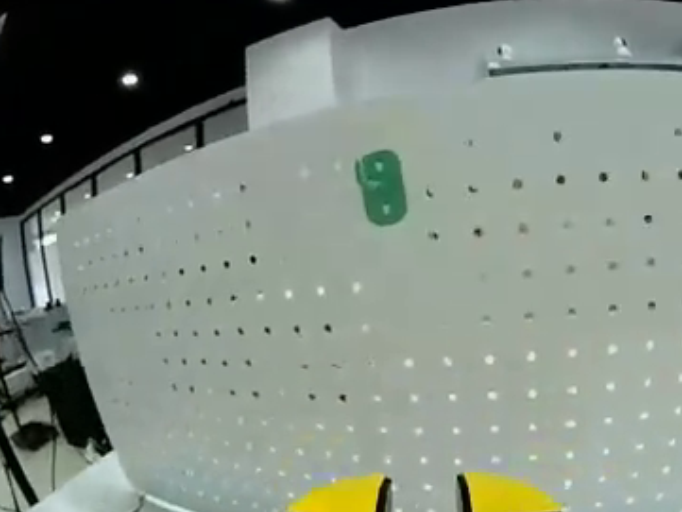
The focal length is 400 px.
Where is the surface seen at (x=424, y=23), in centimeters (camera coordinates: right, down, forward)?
(50.7, -168.4, 248.1)

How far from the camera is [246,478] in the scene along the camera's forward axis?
32.6 cm

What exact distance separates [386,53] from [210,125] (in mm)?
1979

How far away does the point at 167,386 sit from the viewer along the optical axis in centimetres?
34.6

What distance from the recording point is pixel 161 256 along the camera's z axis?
32.1 cm

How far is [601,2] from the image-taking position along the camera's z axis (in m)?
1.958

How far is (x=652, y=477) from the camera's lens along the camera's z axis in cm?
18.5

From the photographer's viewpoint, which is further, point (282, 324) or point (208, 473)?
point (208, 473)

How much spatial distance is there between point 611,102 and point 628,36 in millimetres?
2867

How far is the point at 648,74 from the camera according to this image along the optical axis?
163 mm

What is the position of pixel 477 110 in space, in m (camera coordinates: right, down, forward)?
(0.074, -0.085, 0.208)

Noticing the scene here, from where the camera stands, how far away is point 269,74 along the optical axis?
267.3 cm

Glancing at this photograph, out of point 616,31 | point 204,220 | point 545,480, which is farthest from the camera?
point 616,31

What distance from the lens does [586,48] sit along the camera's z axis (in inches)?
80.99

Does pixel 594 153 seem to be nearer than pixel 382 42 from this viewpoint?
Yes

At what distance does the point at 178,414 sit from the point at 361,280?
0.243 metres

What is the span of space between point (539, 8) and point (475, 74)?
28.55 inches

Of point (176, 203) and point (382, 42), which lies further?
point (382, 42)

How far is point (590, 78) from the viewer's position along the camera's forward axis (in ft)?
0.587

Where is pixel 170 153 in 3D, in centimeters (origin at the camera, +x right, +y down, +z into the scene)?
(-188.8, -111.4, 399.6)

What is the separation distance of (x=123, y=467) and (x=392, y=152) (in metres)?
0.516

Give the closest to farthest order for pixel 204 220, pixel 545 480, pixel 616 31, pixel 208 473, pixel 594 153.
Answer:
1. pixel 594 153
2. pixel 545 480
3. pixel 204 220
4. pixel 208 473
5. pixel 616 31

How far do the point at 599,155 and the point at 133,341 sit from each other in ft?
1.371
